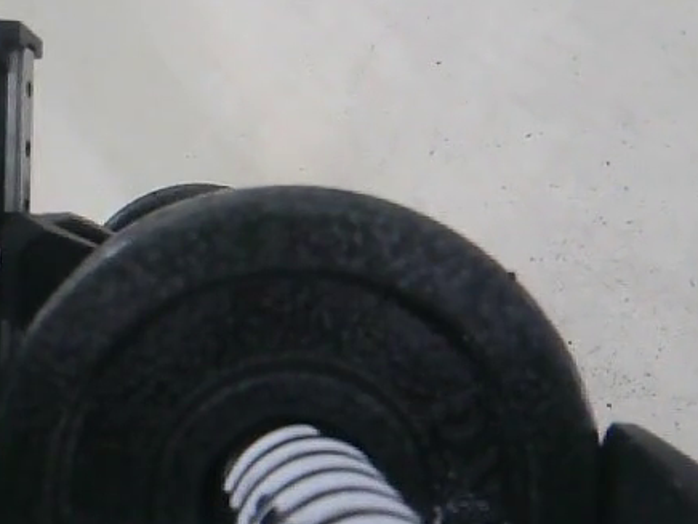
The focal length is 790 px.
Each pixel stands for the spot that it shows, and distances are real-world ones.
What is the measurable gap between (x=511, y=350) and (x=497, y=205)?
8.26 inches

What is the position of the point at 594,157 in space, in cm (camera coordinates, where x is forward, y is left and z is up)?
(28.7, -8.6, 3.7)

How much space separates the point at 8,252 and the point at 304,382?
0.097m

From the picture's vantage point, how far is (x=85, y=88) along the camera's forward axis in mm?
487

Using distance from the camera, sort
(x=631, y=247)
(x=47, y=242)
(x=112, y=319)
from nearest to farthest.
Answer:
1. (x=112, y=319)
2. (x=47, y=242)
3. (x=631, y=247)

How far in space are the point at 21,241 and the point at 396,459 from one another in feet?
0.344

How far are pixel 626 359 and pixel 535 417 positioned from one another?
0.180 metres

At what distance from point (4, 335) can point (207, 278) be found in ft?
0.302

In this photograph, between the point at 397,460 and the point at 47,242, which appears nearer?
the point at 397,460

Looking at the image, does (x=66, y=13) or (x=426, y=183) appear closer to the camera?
(x=426, y=183)

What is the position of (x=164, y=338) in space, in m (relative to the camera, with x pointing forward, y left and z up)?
(0.096, 0.023, -0.009)

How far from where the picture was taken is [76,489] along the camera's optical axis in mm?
95

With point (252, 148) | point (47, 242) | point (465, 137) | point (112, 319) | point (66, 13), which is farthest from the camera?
point (66, 13)

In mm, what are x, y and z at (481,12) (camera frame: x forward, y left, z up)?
(325, -53, 101)

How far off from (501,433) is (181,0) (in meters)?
0.398

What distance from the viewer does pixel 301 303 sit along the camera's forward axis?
98 millimetres

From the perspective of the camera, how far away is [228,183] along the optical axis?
0.395 m

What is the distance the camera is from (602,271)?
0.911 ft

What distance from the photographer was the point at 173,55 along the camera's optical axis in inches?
17.27

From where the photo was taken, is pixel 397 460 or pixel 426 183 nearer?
pixel 397 460

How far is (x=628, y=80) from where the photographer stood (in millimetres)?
285

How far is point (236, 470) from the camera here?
0.098 metres

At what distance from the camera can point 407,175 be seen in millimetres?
332
